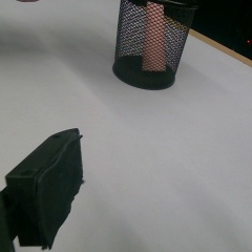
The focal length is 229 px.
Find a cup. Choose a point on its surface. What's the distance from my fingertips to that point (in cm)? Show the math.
Where the fingertips would meet: pixel (166, 139), depth ≈ 11.2 cm
Cup: pixel (152, 47), depth ≈ 24.5 cm
Forward = object depth − fingertip depth = 24.5 − 11.2 = 13.3 cm
Right of the fingertips ≈ -0.4 cm
Down from the fingertips ≈ -9.0 cm
Distance = √(forward² + right² + down²) = √(13.3² + (-0.4)² + (-9.0)²) = 16.1 cm
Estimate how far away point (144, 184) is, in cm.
17.0
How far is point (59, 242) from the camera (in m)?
0.129
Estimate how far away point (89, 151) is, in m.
0.183
